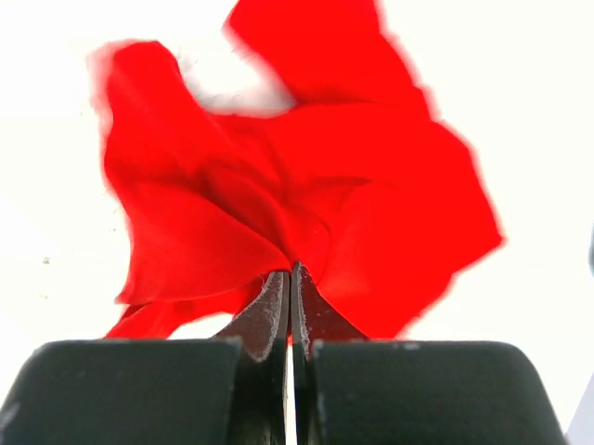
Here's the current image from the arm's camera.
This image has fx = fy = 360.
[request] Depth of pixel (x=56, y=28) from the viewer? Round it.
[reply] Approx. 24cm.
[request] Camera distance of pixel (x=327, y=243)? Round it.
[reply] Approx. 30cm.
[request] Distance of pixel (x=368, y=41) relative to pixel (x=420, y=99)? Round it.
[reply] Approx. 7cm.
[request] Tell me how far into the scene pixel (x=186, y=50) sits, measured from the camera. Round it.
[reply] Approx. 27cm.
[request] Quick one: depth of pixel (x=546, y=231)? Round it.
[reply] Approx. 44cm.
